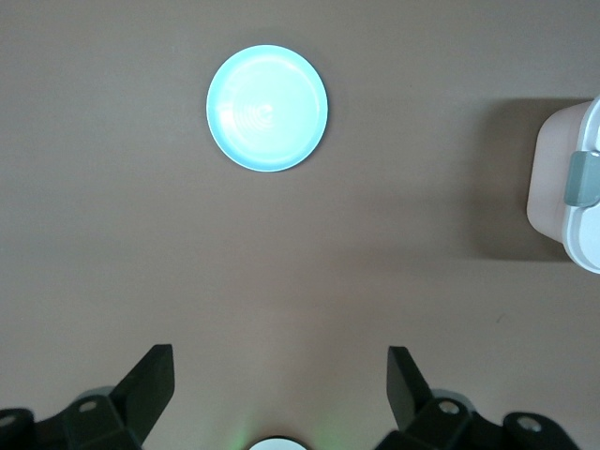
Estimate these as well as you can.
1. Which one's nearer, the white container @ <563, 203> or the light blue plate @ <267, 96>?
white container
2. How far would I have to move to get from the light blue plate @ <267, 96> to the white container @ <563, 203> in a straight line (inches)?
17.3
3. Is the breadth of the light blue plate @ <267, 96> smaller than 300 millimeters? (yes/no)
Yes
